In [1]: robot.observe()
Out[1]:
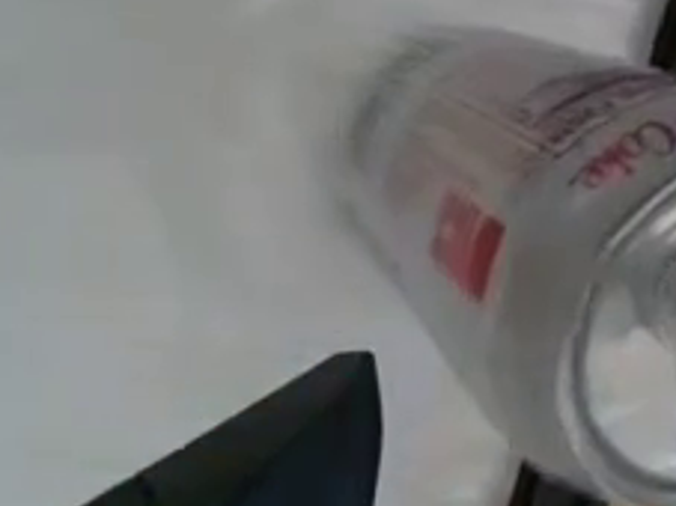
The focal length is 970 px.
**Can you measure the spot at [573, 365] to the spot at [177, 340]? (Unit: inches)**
5.9 in

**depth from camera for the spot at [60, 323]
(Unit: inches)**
9.5 in

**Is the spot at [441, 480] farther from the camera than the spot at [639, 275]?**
Yes

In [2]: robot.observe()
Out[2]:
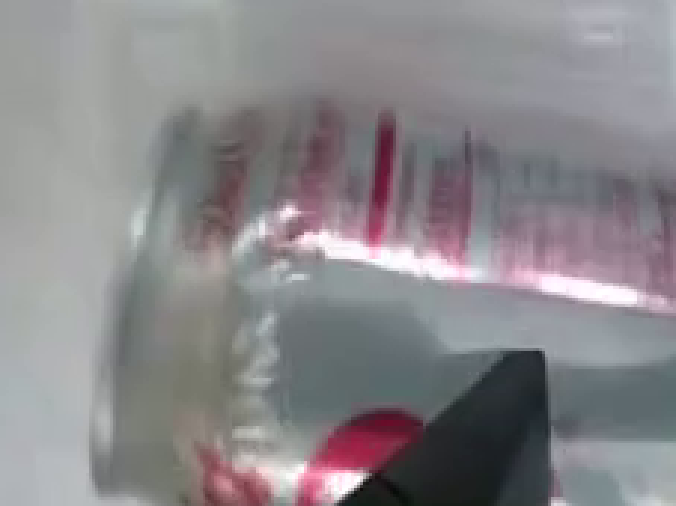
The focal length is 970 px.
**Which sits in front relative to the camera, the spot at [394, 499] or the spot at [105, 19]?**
The spot at [394, 499]

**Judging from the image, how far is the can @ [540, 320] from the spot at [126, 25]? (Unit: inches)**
3.3 in

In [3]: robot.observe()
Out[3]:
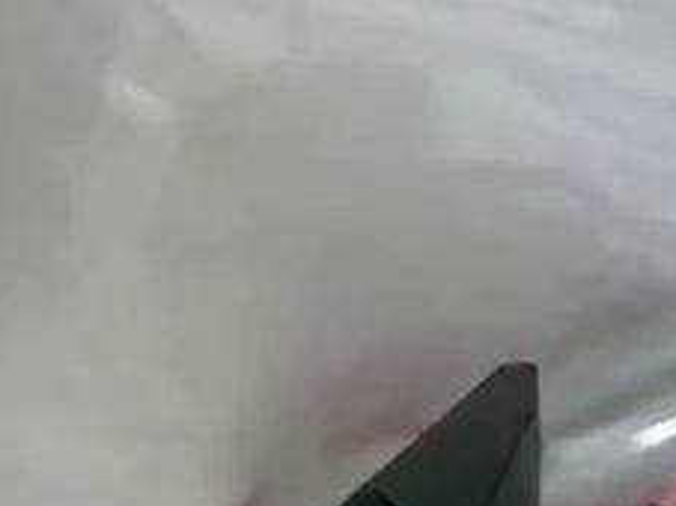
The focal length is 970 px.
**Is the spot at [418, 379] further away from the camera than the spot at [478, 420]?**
Yes

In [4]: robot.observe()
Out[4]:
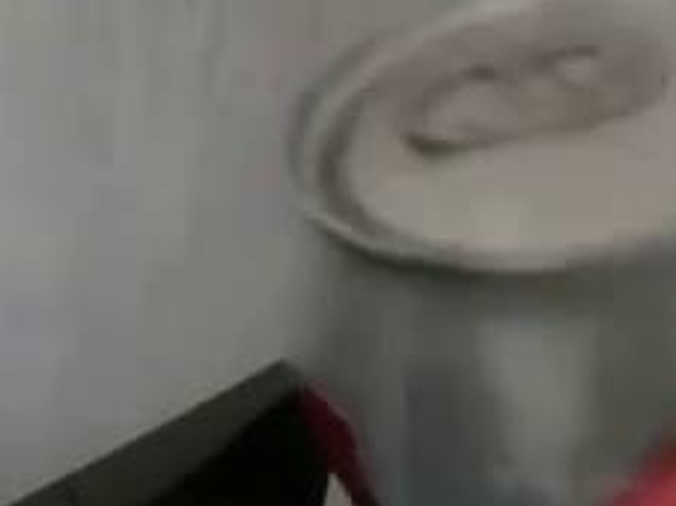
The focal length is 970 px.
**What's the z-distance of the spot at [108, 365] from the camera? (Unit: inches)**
6.3 in

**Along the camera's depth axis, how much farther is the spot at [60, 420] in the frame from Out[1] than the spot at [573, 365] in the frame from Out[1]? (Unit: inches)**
5.4 in

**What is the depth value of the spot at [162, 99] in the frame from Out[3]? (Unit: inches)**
8.5 in

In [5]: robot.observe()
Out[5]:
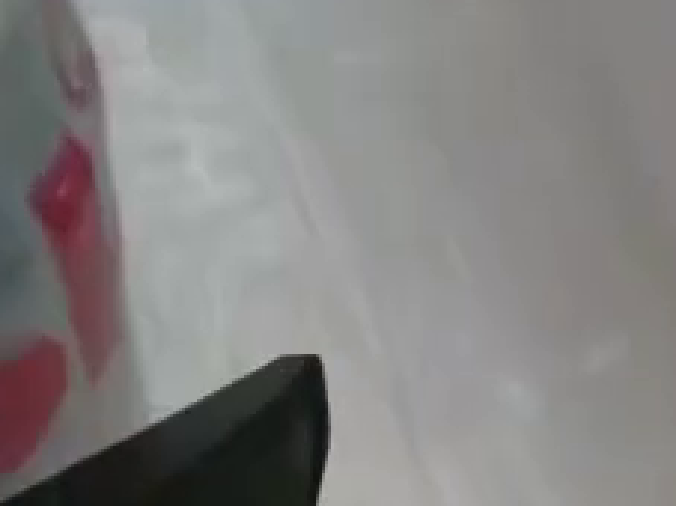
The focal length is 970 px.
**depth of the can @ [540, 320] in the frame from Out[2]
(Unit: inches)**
5.0 in

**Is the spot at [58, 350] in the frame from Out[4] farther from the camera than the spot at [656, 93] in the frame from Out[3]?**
No

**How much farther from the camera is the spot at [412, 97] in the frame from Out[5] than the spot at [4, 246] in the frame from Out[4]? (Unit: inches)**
4.0 in

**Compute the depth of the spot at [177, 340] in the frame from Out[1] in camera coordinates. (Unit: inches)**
9.7 in

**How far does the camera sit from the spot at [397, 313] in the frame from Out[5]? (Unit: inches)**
8.6 in

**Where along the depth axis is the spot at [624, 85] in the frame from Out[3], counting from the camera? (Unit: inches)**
8.3 in

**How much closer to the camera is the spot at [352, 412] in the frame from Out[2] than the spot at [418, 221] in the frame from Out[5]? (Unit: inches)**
4.1 in

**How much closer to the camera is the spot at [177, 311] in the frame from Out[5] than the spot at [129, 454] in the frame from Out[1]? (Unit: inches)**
1.4 in

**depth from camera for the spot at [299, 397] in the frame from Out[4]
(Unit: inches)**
4.1 in

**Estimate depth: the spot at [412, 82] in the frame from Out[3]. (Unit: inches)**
8.4 in

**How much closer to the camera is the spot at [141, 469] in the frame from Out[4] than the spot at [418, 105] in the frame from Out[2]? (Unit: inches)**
3.3 in

